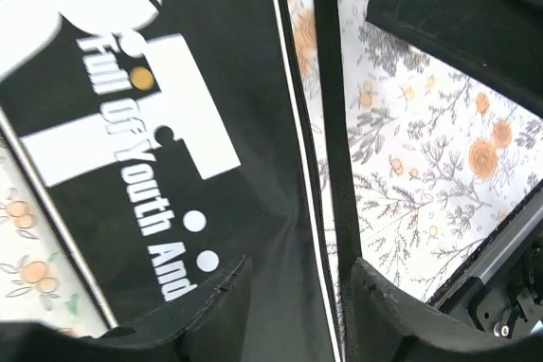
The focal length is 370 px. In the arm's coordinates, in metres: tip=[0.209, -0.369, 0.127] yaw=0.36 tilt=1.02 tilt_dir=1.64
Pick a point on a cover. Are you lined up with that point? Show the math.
Cover: at (170, 129)
Going straight down, the gripper lands at: (242, 260)
Gap right in the picture: about -0.044 m
Gap up in the picture: about 0.075 m
Picture right, in the arm's axes = (cos(yaw), sin(yaw)) = (cos(0.36), sin(0.36)) = (0.936, 0.352)
Picture up, in the arm's axes = (-sin(yaw), cos(yaw)) = (-0.352, 0.936)
Move = gap right * picture right + gap up * picture up = -0.044 * (0.936, 0.352) + 0.075 * (-0.352, 0.936) = (-0.068, 0.055) m
Goal = tip + move = (0.209, -0.369) + (-0.068, 0.055) = (0.141, -0.314) m
Length of the move = sqrt((-0.068)^2 + 0.055^2) = 0.087 m
Lined up (within 0.02 m)? 0.087 >= 0.02, so no
